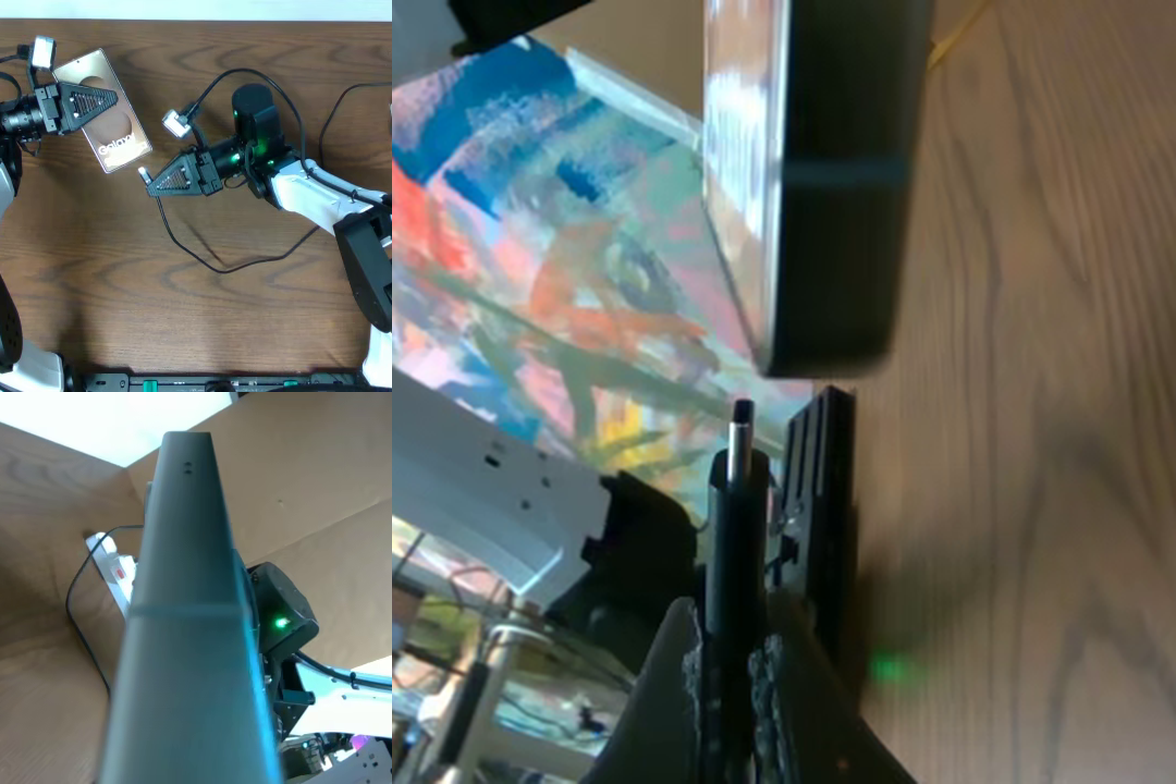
* **sensor-to-spot at x=1172, y=323 distance:** 32.0 centimetres.
* **distance between the spot at x=1068, y=417 and the spot at x=471, y=286:** 91.7 centimetres.
* **true distance the spot at x=1172, y=323 to the spot at x=462, y=186:** 85.7 centimetres.
* **viewer distance to the spot at x=971, y=526:** 37.3 centimetres.
* **camera-to-spot at x=567, y=392 distance:** 117.7 centimetres.
* **the spot at x=1175, y=693 range from camera:** 25.0 centimetres.
